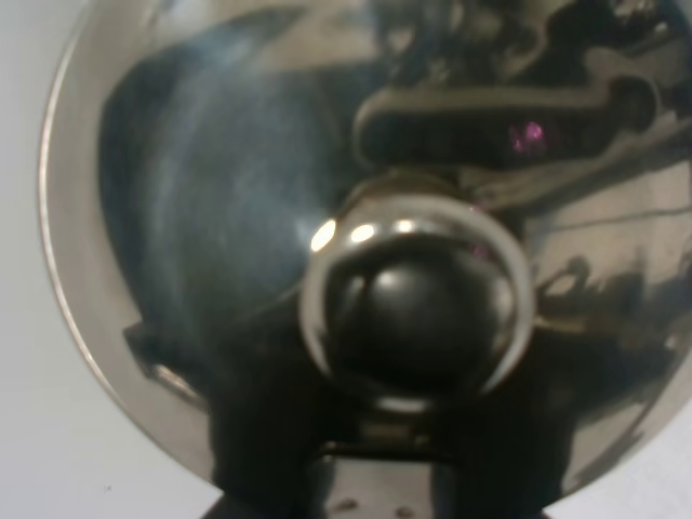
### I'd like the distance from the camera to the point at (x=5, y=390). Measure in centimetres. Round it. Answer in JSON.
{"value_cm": 36}

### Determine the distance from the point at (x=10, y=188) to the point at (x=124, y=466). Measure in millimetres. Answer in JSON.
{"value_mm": 170}

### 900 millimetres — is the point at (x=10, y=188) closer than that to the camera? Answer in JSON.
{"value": true}

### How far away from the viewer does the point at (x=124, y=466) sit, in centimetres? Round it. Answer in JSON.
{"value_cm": 37}

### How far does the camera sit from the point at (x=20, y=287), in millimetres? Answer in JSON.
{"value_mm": 367}

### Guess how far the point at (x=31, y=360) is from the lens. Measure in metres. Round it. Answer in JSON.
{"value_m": 0.37}

